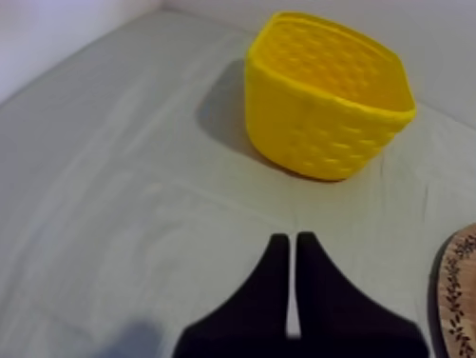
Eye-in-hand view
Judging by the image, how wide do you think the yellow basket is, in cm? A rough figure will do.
17
